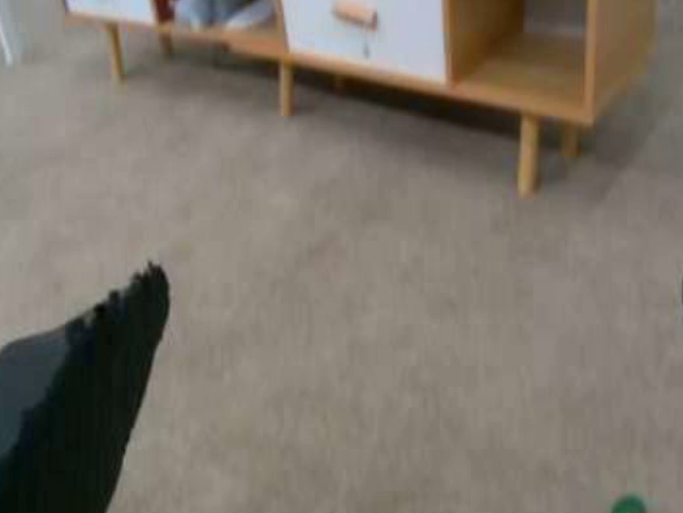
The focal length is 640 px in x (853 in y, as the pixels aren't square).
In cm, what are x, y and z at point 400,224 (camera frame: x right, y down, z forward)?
(11.8, -4.6, 124.6)

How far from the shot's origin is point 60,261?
1359 mm

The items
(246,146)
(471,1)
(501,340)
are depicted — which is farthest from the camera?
(246,146)

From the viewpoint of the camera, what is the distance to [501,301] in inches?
40.52

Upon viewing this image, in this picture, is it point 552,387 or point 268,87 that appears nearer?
point 552,387

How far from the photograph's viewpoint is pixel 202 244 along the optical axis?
1.320 metres

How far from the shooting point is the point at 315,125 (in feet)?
5.381

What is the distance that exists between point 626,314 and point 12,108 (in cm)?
190.6

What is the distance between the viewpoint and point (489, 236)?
3.829ft

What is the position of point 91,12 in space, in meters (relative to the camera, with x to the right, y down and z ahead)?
(-0.761, -0.560, 2.017)

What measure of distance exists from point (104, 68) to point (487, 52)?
1452 mm

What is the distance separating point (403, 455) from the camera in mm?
840

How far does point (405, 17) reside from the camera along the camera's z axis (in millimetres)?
1280

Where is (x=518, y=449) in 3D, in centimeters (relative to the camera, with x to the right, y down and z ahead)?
(23.4, 19.1, 81.3)

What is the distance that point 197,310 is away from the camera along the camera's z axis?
1152mm

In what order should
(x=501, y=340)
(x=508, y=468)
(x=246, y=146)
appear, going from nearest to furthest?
(x=508, y=468) → (x=501, y=340) → (x=246, y=146)

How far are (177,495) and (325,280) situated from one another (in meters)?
0.409

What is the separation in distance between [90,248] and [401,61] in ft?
2.353

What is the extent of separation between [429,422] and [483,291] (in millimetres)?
255

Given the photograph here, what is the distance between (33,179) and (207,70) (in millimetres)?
613

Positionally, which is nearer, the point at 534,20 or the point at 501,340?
the point at 501,340

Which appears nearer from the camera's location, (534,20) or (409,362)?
(409,362)

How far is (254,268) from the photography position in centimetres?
121.8
